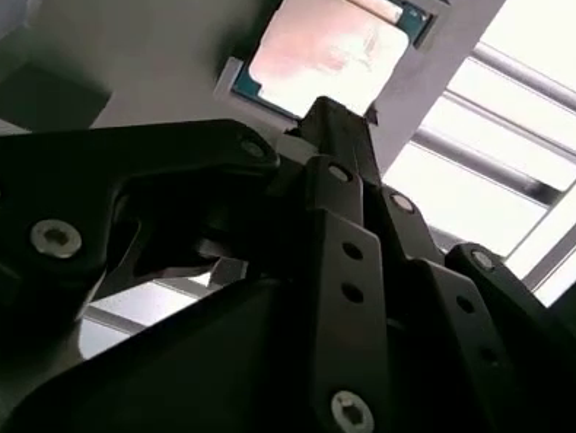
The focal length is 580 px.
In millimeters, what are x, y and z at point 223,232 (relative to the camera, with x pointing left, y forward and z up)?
(12, 110, -3)

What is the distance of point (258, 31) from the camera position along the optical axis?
19.7 centimetres

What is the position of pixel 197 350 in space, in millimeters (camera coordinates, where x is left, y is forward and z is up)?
(11, 72, -16)

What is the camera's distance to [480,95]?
215 mm

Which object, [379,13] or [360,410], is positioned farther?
[379,13]

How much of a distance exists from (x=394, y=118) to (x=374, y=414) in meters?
0.162

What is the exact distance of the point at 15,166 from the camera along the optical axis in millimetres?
81

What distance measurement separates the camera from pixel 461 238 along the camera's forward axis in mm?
257

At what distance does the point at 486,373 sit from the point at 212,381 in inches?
1.49

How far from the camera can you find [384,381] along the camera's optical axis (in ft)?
0.236

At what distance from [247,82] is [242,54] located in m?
0.014

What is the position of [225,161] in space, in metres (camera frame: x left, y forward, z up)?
(0.011, 0.104, 0.010)

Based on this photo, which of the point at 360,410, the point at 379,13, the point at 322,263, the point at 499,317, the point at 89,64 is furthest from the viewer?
the point at 89,64

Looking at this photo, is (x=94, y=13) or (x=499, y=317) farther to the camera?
(x=94, y=13)

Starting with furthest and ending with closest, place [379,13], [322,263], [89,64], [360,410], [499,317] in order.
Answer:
1. [89,64]
2. [379,13]
3. [499,317]
4. [322,263]
5. [360,410]

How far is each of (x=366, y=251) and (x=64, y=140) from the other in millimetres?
51

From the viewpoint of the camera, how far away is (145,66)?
0.207m

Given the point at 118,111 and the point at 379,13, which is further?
the point at 118,111

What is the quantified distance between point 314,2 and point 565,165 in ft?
0.416

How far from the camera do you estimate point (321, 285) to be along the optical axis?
8.2 cm

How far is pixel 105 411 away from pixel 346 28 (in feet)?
0.490

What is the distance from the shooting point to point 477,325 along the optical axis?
0.298ft

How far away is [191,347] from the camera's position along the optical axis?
0.237ft
